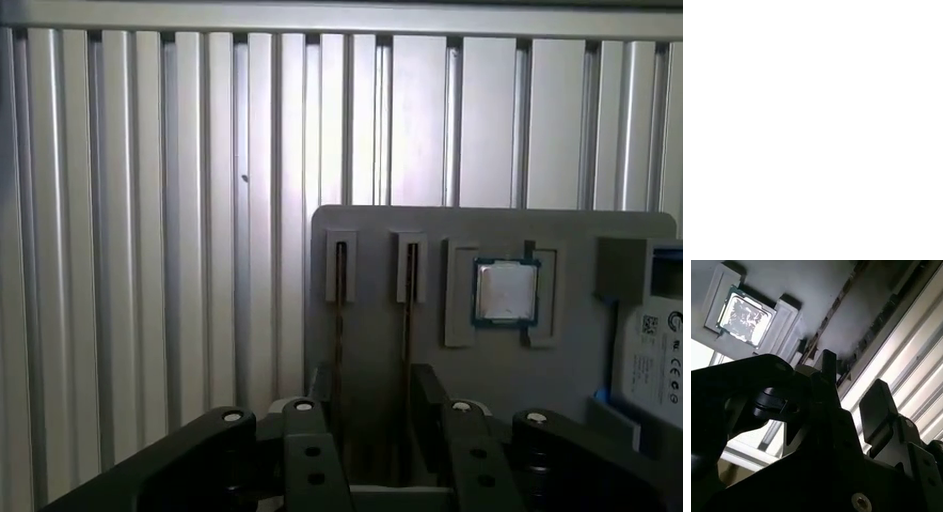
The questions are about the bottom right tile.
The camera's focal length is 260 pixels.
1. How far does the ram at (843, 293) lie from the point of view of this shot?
Around 195mm
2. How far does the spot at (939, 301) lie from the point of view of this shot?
Around 203mm
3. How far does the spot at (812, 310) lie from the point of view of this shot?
Around 209mm
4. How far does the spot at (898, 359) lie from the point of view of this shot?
Around 232mm
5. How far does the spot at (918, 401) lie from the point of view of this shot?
Around 252mm
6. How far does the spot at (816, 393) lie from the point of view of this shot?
Around 103mm
